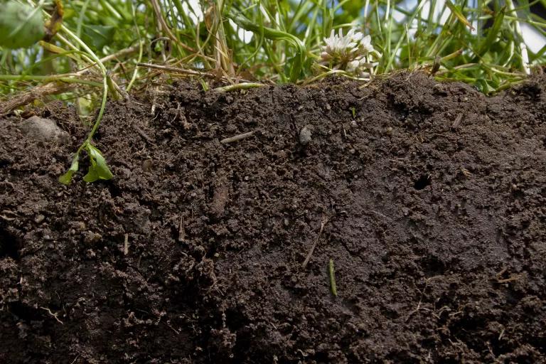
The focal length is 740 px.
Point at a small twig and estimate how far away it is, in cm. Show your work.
Pixel: (178, 70)
Edges: (136, 63), (217, 76)
Apparent size = √((217 - 136)² + (76 - 63)²) = 82 px
Real size ≈ 2.8 cm
Depth = focal length × real size / apparent size = 740 × 2.8 / 82 = 25.3 cm
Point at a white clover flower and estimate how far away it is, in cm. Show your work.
Pixel: (349, 52)
Edges: (322, 47), (379, 56)
Apparent size = √((379 - 322)² + (56 - 47)²) = 58 px
Real size ≈ 2.0 cm
Depth = focal length × real size / apparent size = 740 × 2.0 / 58 = 25.5 cm
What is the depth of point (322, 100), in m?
0.242
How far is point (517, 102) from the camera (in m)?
0.248
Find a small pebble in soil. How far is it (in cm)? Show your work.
Pixel: (43, 130)
Edges: (20, 124), (68, 137)
Apparent size = √((68 - 20)² + (137 - 124)²) = 50 px
Real size ≈ 1.6 cm
Depth = focal length × real size / apparent size = 740 × 1.6 / 50 = 23.7 cm
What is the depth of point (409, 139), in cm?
23.9
